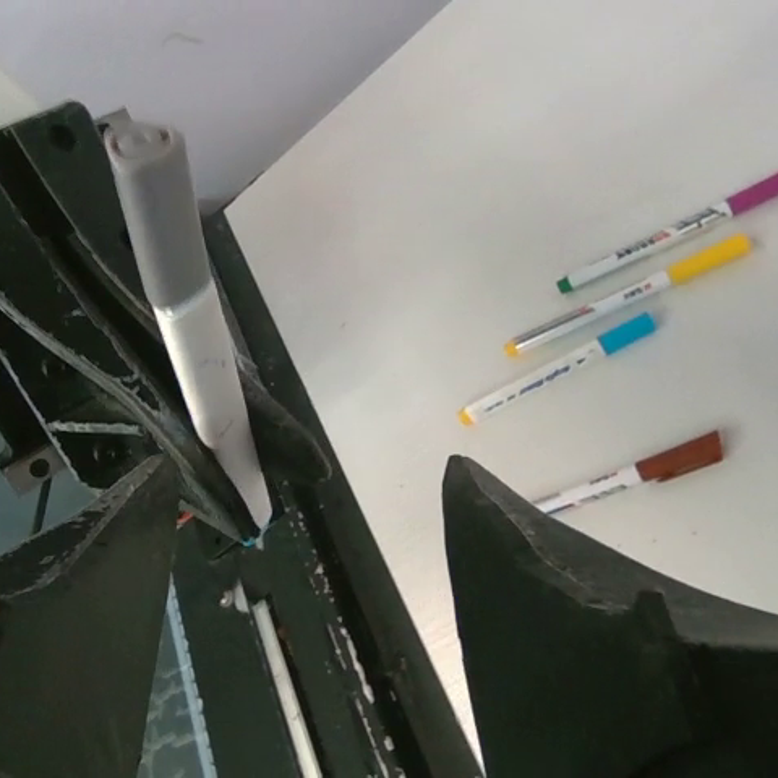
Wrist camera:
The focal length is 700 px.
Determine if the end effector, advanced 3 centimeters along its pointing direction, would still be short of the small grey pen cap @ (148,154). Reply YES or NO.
NO.
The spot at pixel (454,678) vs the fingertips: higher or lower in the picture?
In the picture, the spot at pixel (454,678) appears lower than the fingertips.
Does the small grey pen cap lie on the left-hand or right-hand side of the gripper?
Easy: left.
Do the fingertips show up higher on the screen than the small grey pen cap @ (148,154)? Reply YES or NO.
NO.
